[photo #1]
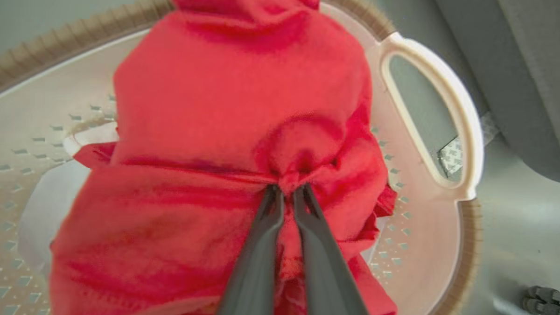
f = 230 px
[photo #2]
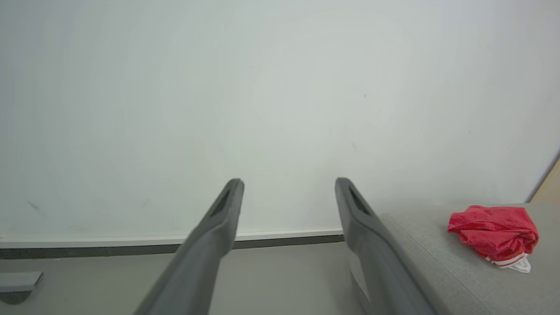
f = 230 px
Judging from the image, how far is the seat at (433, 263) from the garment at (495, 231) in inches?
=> 5.5
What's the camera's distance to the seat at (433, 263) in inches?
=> 18.4
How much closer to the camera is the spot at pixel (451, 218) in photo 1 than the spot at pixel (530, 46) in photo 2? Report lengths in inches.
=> 25.9
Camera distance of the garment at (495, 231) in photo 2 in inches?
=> 17.0
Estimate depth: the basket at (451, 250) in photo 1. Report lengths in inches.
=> 5.2
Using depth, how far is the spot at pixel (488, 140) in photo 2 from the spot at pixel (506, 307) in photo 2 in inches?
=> 33.5
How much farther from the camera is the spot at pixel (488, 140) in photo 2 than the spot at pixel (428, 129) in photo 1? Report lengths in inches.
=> 24.8
